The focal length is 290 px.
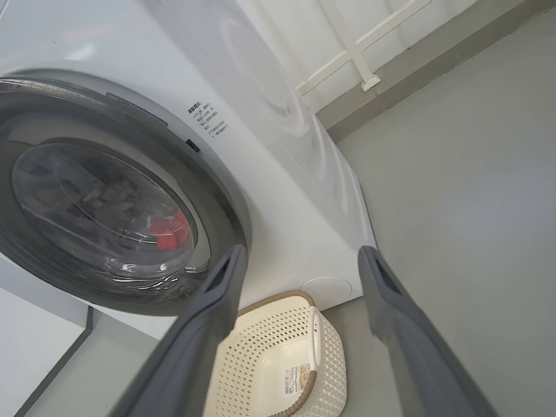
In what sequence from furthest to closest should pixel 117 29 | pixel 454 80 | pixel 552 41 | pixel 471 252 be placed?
pixel 454 80 > pixel 552 41 > pixel 471 252 > pixel 117 29

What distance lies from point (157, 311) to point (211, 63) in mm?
476

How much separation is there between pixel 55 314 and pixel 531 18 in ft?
8.029

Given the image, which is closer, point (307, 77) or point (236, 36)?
point (236, 36)

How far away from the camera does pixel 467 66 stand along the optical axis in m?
0.944

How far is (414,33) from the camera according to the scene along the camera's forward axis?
1.166 metres

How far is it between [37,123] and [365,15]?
1.160 metres

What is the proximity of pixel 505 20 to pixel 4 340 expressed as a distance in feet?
8.369

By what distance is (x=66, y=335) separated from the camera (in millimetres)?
1562

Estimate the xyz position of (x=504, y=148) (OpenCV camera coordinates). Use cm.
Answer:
(51.4, -13.8, 62.1)

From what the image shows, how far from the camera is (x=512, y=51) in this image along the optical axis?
0.835 metres

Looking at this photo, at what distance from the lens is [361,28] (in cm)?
113.2

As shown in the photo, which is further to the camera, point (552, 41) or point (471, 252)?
point (552, 41)

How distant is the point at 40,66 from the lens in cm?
34.1

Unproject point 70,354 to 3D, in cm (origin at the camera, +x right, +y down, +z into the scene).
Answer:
(-119.0, 83.7, 158.2)

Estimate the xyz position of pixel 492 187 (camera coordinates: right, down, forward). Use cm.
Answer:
(45.2, -4.4, 57.3)

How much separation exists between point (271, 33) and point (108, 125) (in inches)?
40.66

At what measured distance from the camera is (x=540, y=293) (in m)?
0.390

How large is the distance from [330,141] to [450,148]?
31.8 cm

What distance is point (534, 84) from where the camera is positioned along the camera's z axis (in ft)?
2.252

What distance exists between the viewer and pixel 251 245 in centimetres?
49.6

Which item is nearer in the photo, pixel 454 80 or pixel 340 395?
pixel 340 395

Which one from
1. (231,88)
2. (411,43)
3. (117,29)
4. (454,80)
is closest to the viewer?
(117,29)
